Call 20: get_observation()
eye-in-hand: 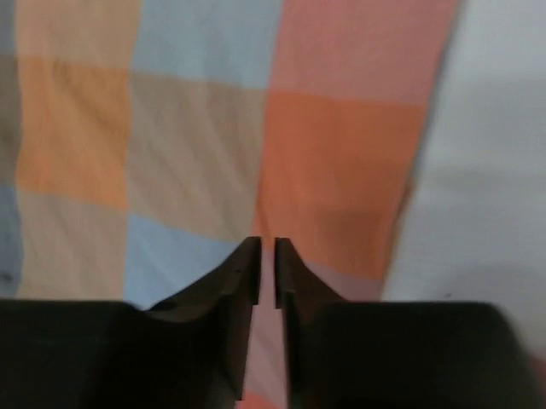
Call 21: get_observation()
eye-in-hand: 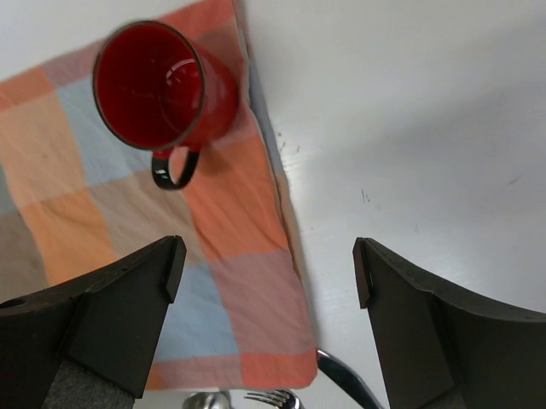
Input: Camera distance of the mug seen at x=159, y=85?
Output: approx. 30.7 centimetres
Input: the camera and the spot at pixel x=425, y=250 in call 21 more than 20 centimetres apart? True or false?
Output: true
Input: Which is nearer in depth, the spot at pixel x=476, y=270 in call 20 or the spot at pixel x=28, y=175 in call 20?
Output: the spot at pixel x=476, y=270 in call 20
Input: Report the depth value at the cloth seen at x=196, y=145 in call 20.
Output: approx. 23.5 centimetres
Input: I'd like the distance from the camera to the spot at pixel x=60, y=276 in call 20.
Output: approx. 27.2 centimetres
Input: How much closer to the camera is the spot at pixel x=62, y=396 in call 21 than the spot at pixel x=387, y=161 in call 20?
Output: 13.2 centimetres
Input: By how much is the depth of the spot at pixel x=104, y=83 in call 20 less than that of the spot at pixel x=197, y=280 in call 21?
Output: 10.2 centimetres
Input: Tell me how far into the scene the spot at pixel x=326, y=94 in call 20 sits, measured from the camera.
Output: approx. 21.1 centimetres
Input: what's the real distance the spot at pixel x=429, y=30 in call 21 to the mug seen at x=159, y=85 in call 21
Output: approx. 23.7 centimetres
